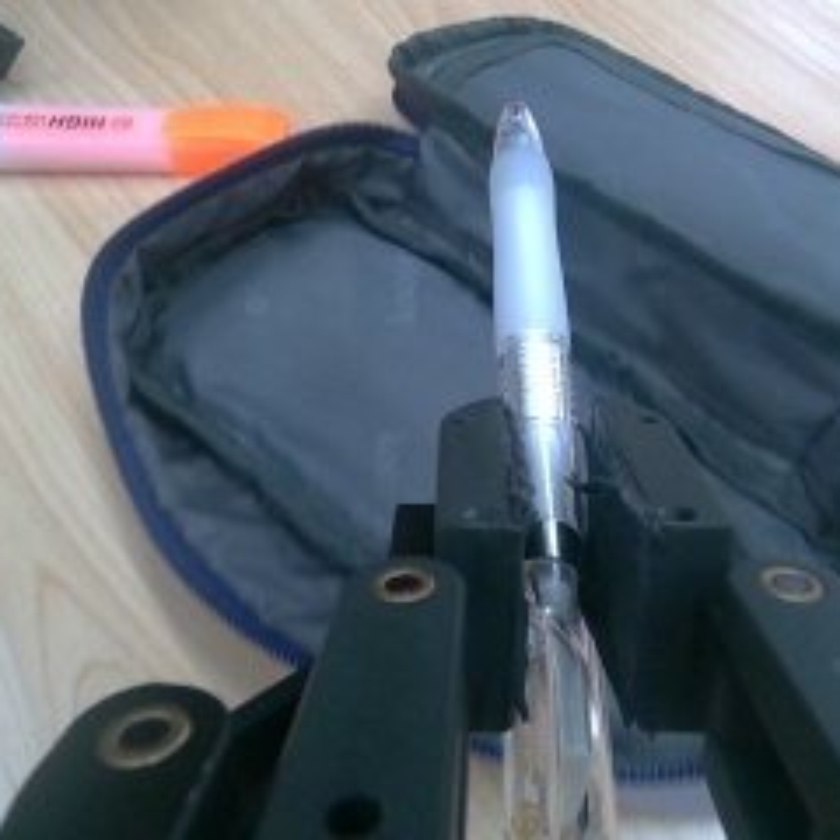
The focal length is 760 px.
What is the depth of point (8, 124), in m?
0.27
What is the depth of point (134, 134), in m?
0.26
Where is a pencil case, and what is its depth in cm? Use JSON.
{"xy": [796, 313], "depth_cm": 19.8}
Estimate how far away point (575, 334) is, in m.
0.23
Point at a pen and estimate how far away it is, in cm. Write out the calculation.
Location: (5, 138)
Edges: (113, 169), (114, 109)
Size in the image = √((114 − 113)² + (169 − 109)²) = 60 px
Real size ≈ 2.1 cm
Distance = focal length × real size / size in the image = 760 × 2.1 / 60 = 26.6 cm
